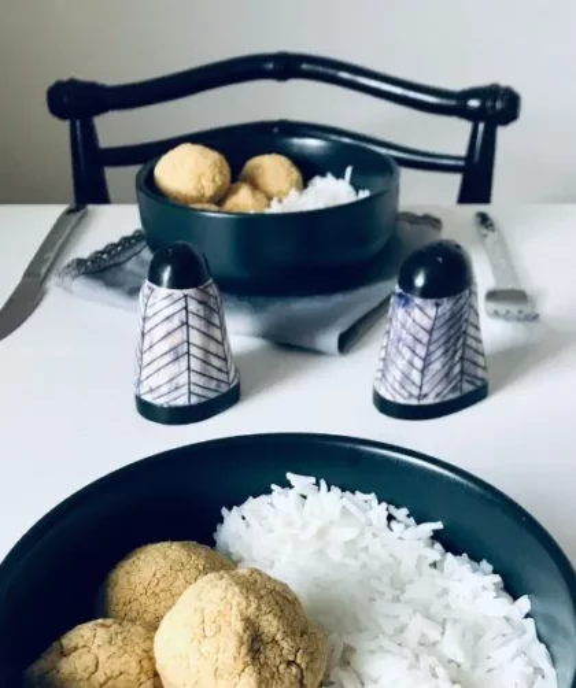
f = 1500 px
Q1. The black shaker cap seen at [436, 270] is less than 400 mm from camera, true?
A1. nope

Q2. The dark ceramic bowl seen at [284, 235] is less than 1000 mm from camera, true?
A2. yep

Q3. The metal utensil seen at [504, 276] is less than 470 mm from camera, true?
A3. nope

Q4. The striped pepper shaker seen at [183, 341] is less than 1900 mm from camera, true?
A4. yep

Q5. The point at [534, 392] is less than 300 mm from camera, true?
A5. nope

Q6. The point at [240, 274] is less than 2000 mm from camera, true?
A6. yep

